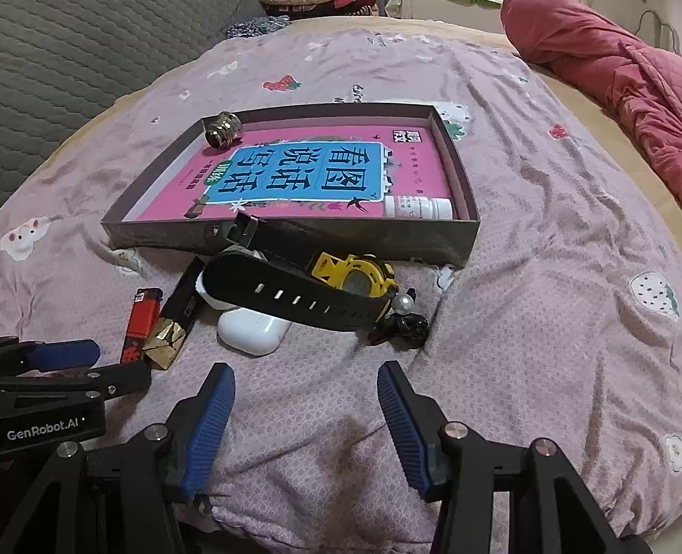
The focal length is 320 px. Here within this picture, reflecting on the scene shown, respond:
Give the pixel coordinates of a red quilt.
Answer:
(624, 79)

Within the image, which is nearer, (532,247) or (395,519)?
(395,519)

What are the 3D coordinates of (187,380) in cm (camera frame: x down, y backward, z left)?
(6.3, -17.1, 9.2)

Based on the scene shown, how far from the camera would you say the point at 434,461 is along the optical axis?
6.9 cm

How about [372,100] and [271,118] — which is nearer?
[271,118]

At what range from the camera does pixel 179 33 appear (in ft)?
2.62

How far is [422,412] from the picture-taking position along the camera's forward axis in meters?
0.09

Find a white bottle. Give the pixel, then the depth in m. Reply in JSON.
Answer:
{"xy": [418, 208], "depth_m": 0.203}

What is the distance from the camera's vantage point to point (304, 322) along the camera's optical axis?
0.12 meters

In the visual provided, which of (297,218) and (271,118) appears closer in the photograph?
(297,218)

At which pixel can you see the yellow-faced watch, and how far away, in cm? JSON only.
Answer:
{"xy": [353, 277], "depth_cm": 20.0}

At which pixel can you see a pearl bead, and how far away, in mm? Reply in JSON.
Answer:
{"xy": [403, 302], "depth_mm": 184}

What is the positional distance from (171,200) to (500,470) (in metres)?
0.33

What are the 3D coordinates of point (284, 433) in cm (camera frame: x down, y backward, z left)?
(7.9, -14.5, 2.7)

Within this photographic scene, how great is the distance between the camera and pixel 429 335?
0.18 metres

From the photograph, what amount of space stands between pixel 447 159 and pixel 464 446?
0.870ft

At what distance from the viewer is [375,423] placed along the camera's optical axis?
0.14m

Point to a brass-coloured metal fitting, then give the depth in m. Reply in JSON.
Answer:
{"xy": [222, 130], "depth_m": 0.322}

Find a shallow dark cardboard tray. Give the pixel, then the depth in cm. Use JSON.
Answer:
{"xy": [434, 240], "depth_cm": 19.8}

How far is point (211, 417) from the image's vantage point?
8.6cm

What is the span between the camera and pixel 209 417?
0.08 meters

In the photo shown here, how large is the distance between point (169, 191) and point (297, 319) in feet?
0.86

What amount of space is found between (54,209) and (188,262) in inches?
11.85
